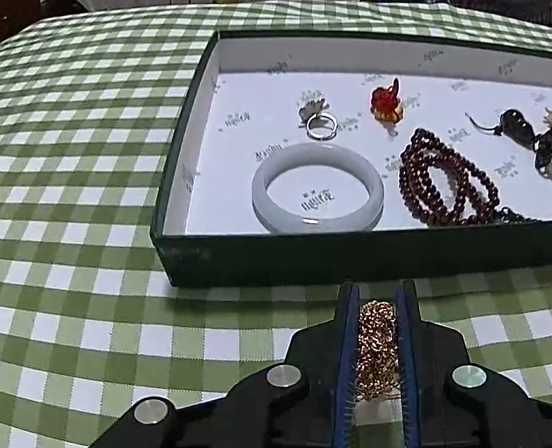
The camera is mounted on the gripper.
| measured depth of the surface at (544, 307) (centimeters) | 17.3 |
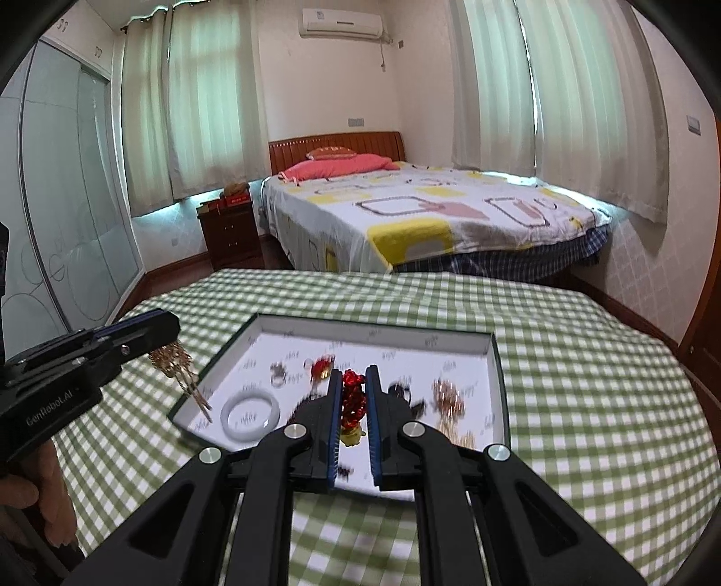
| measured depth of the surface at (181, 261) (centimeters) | 223.3 |
